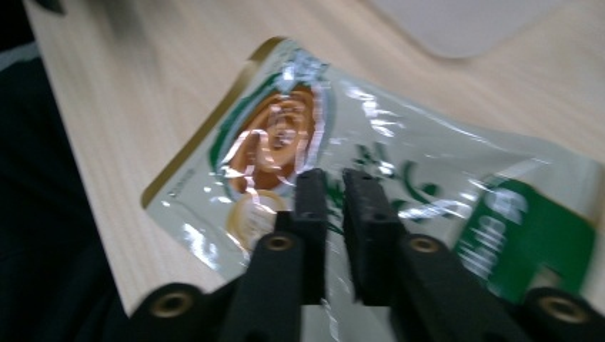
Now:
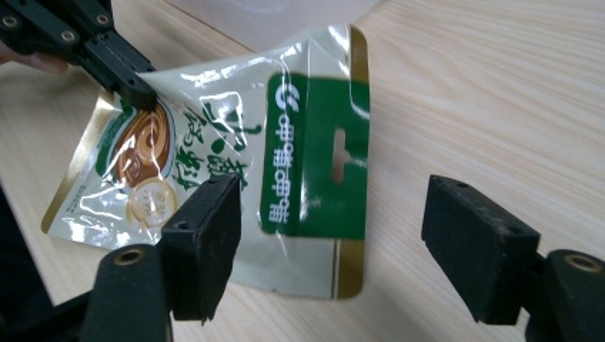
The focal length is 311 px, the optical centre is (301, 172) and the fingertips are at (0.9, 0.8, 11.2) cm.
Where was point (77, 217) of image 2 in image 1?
[177, 206]
